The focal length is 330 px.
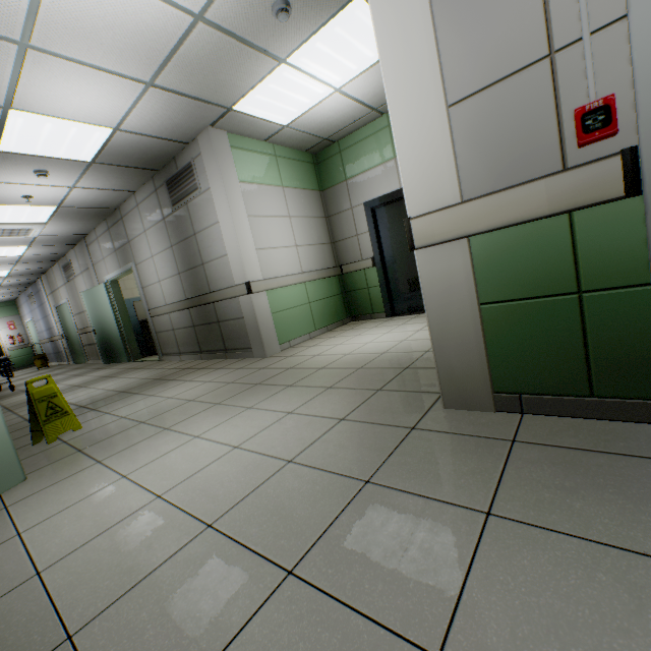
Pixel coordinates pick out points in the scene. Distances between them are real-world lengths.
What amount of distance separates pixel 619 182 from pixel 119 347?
949 cm

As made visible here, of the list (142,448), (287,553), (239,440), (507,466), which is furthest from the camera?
(142,448)

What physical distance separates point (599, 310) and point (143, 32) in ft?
12.8

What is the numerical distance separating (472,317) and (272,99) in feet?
13.0

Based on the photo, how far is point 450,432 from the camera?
5.59 feet

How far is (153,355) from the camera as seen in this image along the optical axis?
869 centimetres

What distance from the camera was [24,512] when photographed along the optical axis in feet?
6.16

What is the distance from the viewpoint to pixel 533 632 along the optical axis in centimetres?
77

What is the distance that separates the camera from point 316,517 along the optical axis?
1308 mm

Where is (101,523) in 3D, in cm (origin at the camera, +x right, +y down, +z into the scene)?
(-110, 97, 160)

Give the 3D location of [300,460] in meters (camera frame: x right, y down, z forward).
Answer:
(-0.14, 0.73, 1.77)

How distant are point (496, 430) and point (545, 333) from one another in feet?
1.76

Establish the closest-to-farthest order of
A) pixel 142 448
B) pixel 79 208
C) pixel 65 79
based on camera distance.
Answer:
pixel 142 448
pixel 65 79
pixel 79 208

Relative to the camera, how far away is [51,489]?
6.85 ft

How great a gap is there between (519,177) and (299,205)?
467cm

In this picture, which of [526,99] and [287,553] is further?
[526,99]

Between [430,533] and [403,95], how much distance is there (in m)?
2.00

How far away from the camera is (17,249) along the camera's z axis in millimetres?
7930

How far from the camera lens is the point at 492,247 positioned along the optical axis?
1643 millimetres

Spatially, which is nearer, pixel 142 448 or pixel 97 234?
pixel 142 448

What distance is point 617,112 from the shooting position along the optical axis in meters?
1.27

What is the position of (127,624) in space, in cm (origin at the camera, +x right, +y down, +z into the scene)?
(-62, 94, 103)

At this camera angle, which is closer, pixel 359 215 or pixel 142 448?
pixel 142 448
